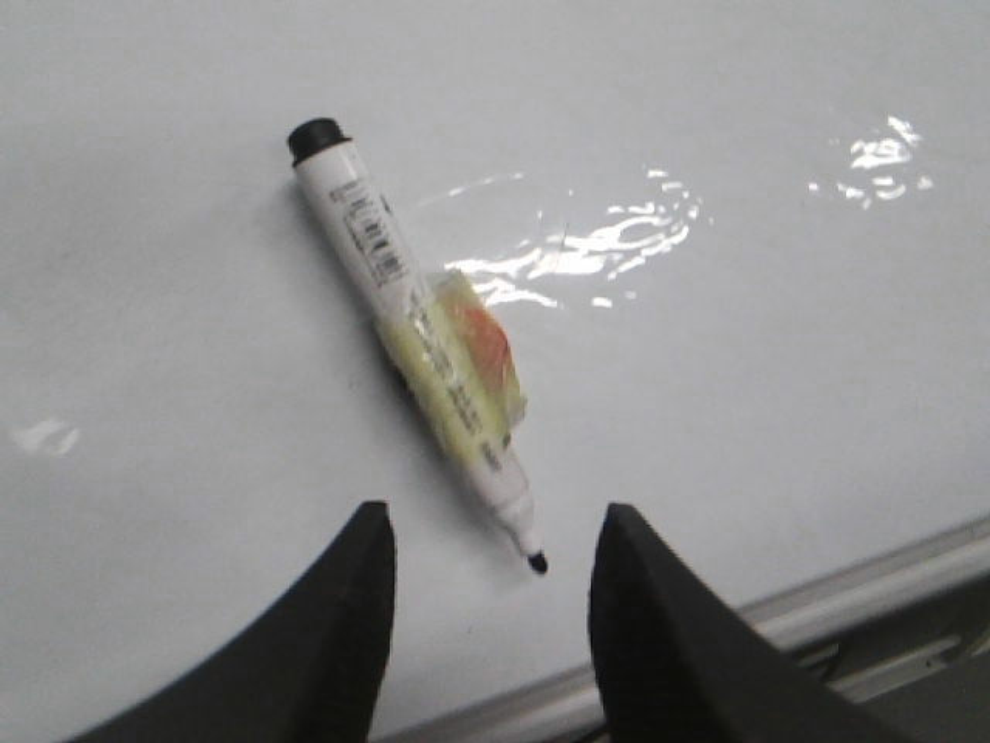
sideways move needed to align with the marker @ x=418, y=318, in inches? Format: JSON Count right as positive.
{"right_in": -0.7}
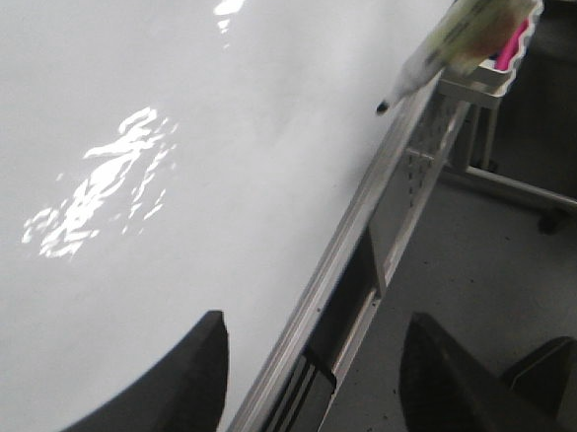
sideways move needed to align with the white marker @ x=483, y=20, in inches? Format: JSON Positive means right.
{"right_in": 2.9}
